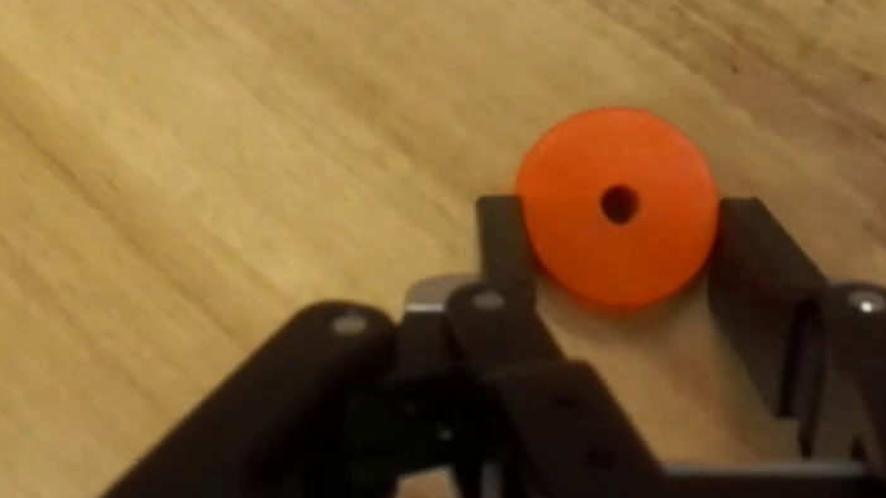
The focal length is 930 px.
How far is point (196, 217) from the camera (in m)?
0.187
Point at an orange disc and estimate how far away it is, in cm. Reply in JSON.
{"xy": [617, 188], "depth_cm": 16.4}
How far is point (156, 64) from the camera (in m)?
0.192
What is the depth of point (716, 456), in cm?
16.9
